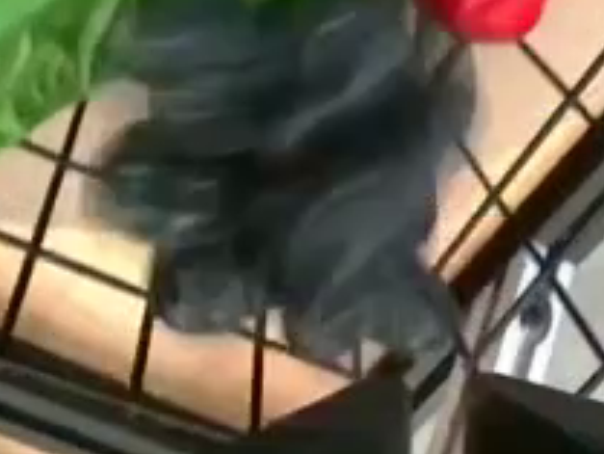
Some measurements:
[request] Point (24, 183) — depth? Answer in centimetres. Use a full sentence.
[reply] From the viewpoint of this photo, point (24, 183) is 24.5 cm away.
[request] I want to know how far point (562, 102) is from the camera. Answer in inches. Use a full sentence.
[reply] From the lens, point (562, 102) is about 9.8 in away.
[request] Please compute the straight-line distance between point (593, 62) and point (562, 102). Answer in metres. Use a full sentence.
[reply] The distance of point (593, 62) from point (562, 102) is about 0.014 m.
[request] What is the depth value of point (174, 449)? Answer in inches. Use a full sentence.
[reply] Point (174, 449) is at a depth of 11.2 in.
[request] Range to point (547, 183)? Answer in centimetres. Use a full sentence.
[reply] The range from the camera to point (547, 183) is 26.7 cm.
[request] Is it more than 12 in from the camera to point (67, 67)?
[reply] No
